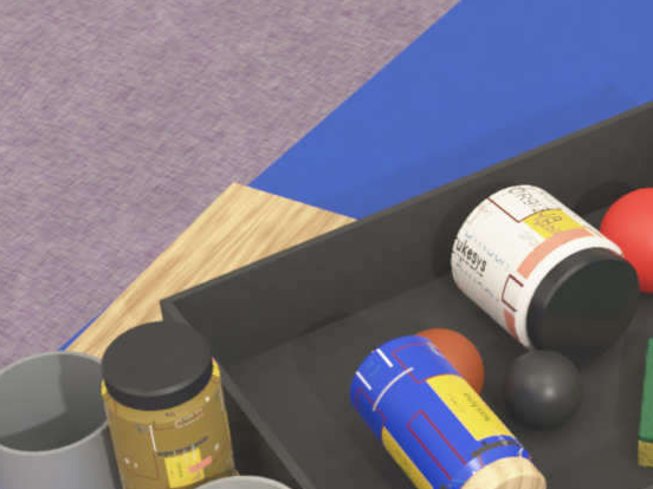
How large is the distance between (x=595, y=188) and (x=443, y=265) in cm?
12.8

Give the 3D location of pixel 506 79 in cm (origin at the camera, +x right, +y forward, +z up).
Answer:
(14.4, 139.6, 13.2)

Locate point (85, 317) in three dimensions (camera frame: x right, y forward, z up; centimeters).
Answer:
(-30.4, 220.4, -9.2)

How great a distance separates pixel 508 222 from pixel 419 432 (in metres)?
0.189

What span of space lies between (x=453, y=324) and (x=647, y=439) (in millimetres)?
179

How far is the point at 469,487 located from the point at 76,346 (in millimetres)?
349

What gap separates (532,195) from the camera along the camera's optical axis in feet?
3.712

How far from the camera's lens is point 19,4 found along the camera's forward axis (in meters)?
2.830

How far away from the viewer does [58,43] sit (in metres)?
2.726

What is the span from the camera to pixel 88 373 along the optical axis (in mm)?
1055

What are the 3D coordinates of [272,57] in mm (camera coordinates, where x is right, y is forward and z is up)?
(-81, 2643, 283)

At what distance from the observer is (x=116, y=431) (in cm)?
95.9

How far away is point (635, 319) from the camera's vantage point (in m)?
1.157

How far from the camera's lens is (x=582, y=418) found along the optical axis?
3.573ft

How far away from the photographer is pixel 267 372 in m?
1.146

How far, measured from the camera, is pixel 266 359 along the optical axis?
3.791 ft
